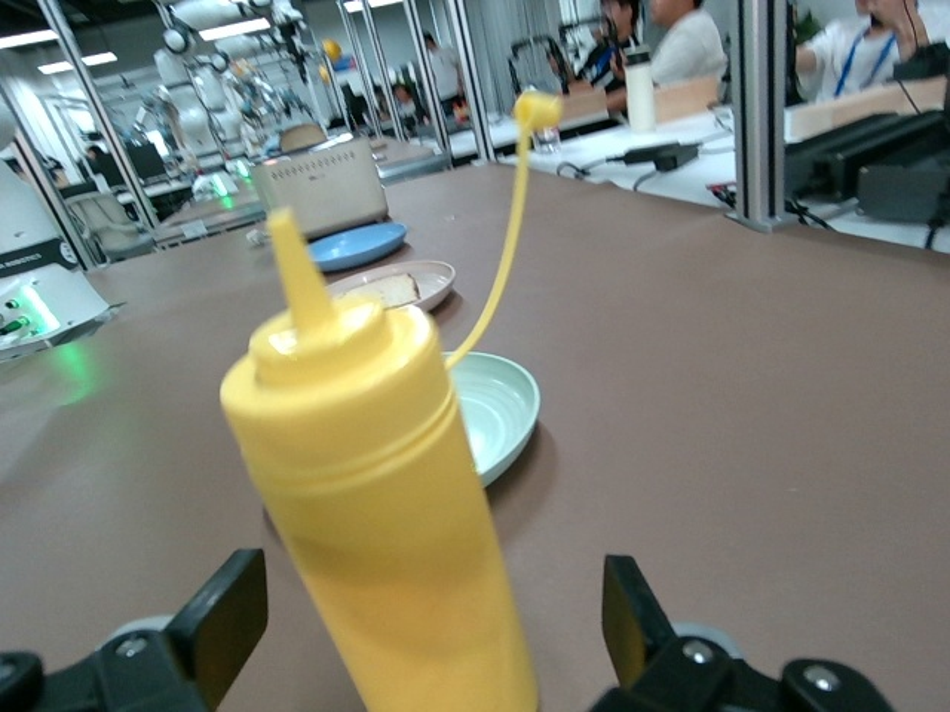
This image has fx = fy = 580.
Q1. How far does the arm still need to advance before the fingertips are even with the plate at [499, 396] (cm)?
A1. 26.2 centimetres ahead.

Q2. The gripper should point straight at the plate at [499, 396]. How far must it move in each in-plane direction (cm)?
A2. Go 2.9 centimetres to the right and 0.1 centimetres up.

Q3. How far to the side of the end effector does the bottle at [342, 404] lie (cm)?
A3. About 2.1 centimetres to the left.

